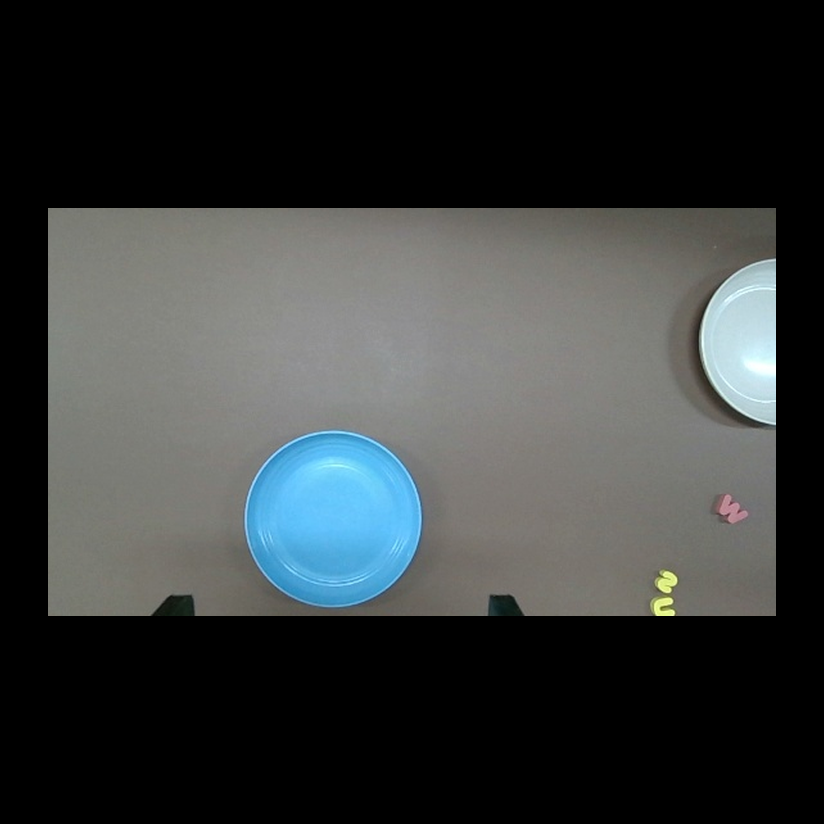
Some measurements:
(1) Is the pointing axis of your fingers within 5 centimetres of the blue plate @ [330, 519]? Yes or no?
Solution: no
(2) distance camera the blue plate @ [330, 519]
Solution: about 57.4 centimetres
